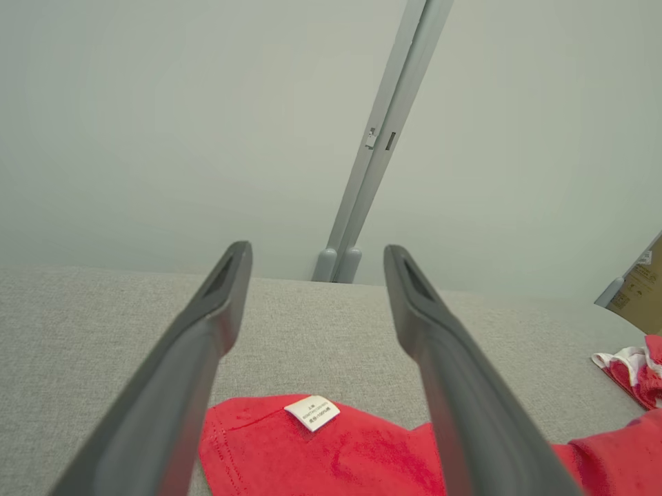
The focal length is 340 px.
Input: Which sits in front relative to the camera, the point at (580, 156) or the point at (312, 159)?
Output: The point at (312, 159)
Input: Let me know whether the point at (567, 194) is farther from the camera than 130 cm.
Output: No
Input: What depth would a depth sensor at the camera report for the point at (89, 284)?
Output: 27.6 cm
